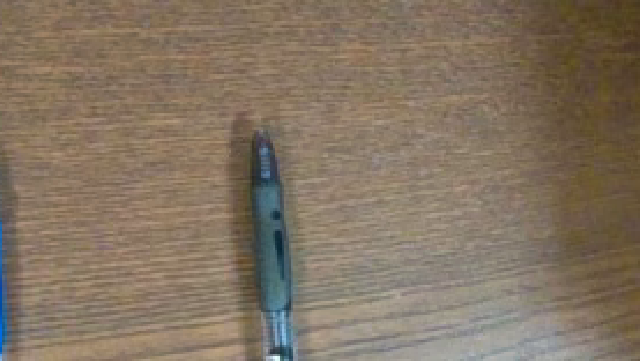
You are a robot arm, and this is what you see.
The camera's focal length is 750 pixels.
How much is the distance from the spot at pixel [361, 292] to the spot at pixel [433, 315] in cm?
2.6 cm
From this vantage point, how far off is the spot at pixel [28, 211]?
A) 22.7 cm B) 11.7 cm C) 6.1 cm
A
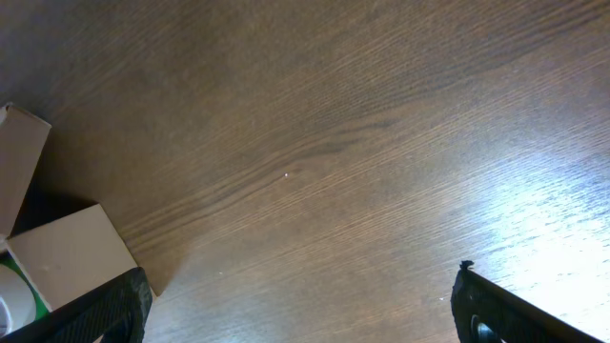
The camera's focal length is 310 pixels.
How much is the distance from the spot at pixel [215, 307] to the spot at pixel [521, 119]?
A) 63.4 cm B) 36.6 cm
B
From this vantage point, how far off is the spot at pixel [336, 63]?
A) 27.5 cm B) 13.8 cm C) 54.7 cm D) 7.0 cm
A
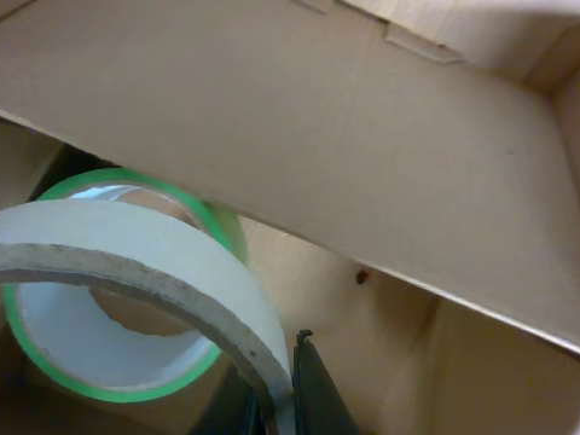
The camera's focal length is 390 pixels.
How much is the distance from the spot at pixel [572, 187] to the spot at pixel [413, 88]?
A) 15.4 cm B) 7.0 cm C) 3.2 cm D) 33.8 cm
B
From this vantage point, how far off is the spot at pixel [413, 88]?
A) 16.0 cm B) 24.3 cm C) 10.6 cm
A
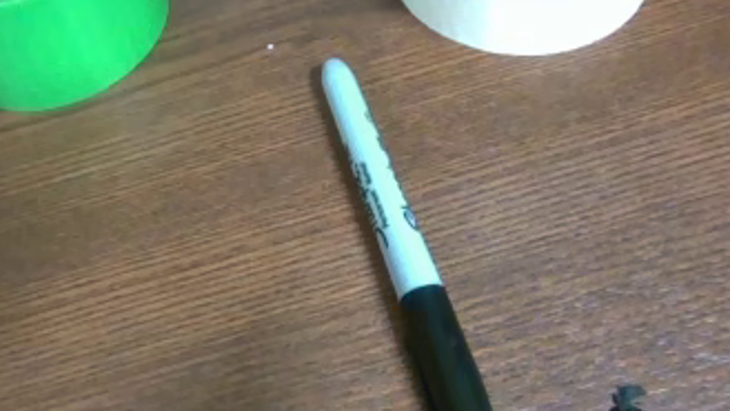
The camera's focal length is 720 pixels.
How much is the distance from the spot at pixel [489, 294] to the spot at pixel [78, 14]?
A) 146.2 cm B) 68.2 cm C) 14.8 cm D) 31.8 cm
C
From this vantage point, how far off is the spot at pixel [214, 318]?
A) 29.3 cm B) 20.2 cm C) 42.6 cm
B
